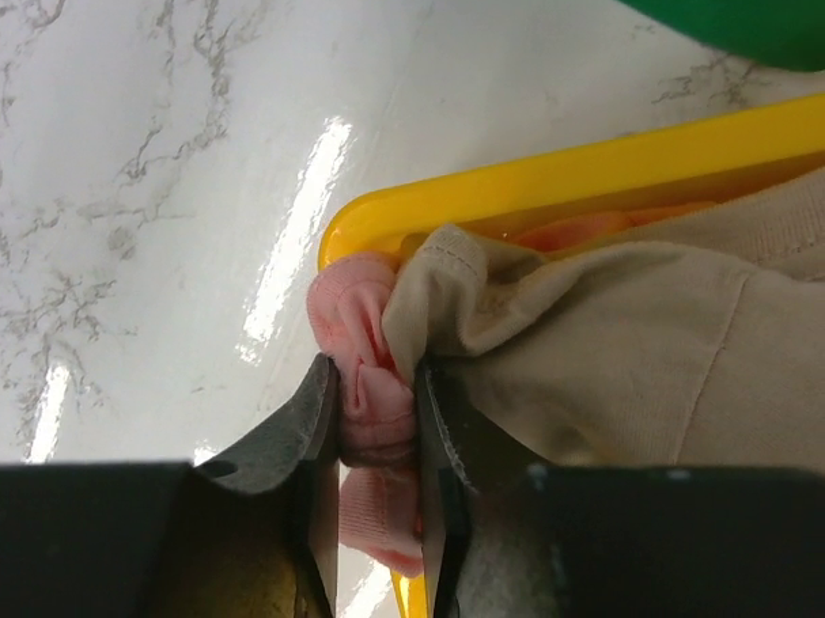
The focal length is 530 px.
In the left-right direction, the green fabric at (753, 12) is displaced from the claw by 11.0 cm right.
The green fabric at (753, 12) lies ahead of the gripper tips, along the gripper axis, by 8.1 cm.
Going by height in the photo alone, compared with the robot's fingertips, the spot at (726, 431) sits lower.
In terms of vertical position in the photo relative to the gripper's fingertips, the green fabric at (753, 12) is further up.
